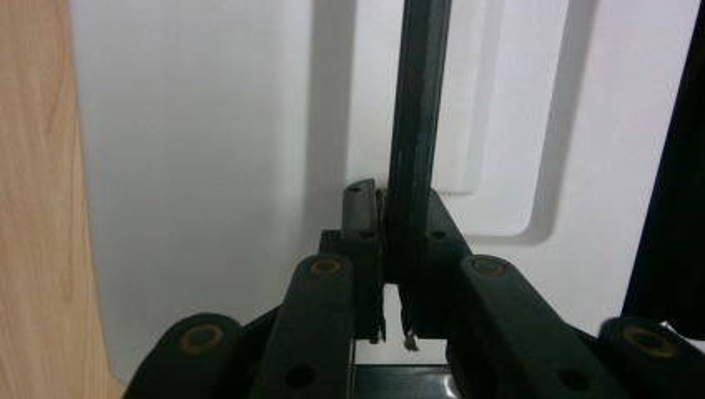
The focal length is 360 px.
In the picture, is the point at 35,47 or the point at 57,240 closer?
the point at 35,47

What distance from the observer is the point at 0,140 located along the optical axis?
0.23 m

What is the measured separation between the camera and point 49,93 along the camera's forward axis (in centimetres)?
22.4

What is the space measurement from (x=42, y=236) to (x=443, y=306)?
0.28 m

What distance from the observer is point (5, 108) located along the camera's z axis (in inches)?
8.82

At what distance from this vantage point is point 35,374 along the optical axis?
265mm

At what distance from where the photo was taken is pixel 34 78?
22.2cm

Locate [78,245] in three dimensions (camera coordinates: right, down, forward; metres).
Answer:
(-0.189, 0.031, 0.247)

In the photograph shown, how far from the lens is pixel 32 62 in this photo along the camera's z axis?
8.65 inches

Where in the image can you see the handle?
(416,125)

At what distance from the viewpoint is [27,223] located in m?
0.24

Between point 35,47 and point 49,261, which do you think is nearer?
point 35,47

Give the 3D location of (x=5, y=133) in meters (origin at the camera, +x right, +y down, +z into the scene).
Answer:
(-0.220, -0.042, 0.227)

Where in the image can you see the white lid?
(207,125)

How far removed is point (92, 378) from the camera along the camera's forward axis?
27.1cm

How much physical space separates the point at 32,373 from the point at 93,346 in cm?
4.8

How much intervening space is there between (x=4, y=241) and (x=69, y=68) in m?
0.12

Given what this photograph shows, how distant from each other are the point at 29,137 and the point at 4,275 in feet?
0.32
